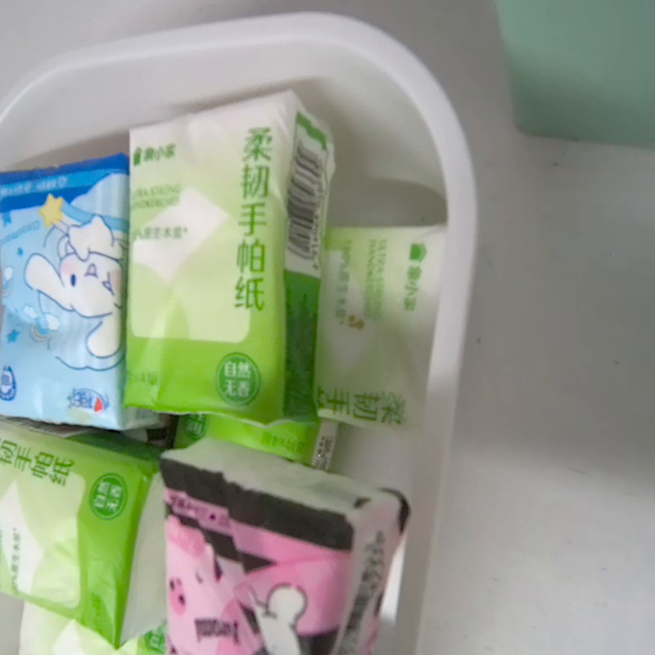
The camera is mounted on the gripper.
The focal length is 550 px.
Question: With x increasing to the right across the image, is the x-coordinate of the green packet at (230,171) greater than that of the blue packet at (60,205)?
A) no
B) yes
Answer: B

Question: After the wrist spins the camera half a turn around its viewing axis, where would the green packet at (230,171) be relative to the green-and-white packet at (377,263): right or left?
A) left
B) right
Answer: B

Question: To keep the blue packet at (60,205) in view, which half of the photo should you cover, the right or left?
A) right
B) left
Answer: A

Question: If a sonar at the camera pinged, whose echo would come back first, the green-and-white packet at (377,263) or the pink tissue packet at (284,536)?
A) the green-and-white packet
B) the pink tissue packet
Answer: B

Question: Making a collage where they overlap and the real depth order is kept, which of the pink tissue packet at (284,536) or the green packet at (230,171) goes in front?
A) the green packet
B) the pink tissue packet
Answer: B

